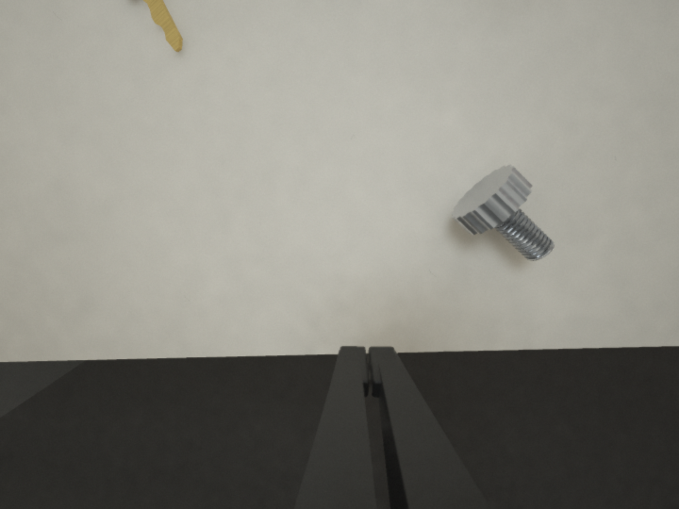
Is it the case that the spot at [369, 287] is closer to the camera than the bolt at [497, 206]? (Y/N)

N.

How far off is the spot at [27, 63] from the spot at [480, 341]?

About 297 mm.

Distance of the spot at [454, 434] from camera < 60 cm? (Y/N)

Y.

